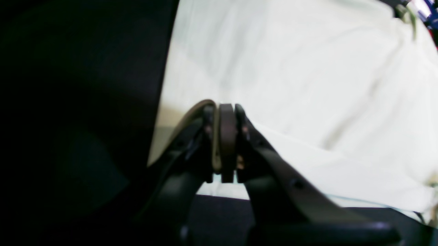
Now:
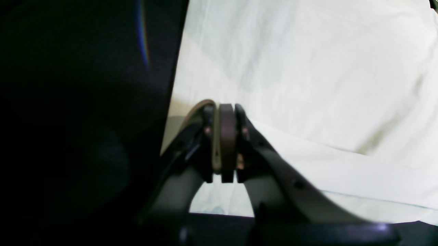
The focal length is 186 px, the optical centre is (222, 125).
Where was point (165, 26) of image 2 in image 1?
[155, 36]
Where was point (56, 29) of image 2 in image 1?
[57, 36]
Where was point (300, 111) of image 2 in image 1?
[272, 109]
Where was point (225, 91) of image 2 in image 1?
[207, 91]
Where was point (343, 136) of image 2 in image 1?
[309, 131]
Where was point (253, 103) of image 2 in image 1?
[232, 102]
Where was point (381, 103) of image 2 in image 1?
[341, 103]
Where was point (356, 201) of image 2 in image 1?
[322, 187]
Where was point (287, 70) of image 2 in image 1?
[260, 74]
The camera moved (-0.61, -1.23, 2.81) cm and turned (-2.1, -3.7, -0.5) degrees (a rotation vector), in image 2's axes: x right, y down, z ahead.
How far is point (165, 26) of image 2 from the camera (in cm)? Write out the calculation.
Match in image 1: (155, 36)
Lens distortion: small
Without the rotation = (155, 36) rotated by (2.1, 3.7, 0.5) degrees = (168, 29)
Shift in x = 168 − 165 = 3 px, too small to triangulate
Estimated depth ≈ 17.2 cm
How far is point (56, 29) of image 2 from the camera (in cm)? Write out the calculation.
Match in image 1: (57, 36)
Lens distortion: small
Without the rotation = (57, 36) rotated by (2.1, 3.7, 0.5) degrees = (75, 31)
Shift in x = 75 − 56 = 19 px
Pixels from centre = 75 − 222 = -147 px
Depth = (focal length × move right − pixels from centre × move ahead) / shift = (186 × (-0.61) − (-147) × 2.81) / 19 = (-113.46 − (-413.07)) / 19 = 299.61 / 19 = 15.8 cm
